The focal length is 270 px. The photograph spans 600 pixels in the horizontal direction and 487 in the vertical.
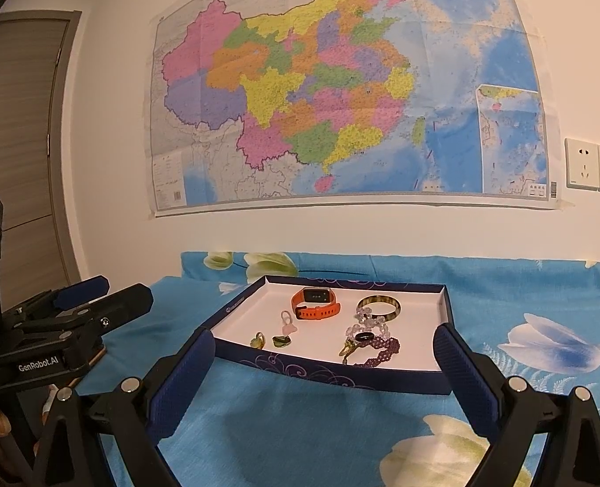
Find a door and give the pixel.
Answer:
(16,138)

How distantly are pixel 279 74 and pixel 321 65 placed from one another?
85 millimetres

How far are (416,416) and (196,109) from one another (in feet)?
2.232

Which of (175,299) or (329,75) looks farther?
(175,299)

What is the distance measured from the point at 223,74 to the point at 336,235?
0.428 m

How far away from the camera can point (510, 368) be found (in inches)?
7.75

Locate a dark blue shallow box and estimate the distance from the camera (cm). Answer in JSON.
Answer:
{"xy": [333, 373], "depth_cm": 23.4}

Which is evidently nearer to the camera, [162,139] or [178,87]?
[178,87]

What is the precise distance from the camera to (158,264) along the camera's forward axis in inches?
29.11

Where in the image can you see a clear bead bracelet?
(367,321)

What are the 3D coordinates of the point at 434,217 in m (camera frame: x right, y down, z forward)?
(0.223, -0.045, 0.410)

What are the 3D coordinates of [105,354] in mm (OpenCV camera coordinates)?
(-291, 157, 297)

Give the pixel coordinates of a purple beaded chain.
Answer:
(384, 355)

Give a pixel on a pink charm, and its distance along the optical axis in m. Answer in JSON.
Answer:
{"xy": [287, 323], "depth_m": 0.361}

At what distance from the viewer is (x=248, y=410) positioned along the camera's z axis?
216 mm

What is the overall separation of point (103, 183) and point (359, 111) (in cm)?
92.5

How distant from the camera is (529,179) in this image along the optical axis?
0.320 m

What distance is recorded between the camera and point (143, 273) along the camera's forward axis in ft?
2.602

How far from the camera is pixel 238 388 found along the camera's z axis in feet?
0.812

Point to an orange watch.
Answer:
[316,304]

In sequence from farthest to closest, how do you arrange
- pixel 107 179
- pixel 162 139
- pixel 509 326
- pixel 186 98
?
pixel 107 179 → pixel 162 139 → pixel 186 98 → pixel 509 326

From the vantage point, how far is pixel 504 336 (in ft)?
0.802

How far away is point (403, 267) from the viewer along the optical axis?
0.431m
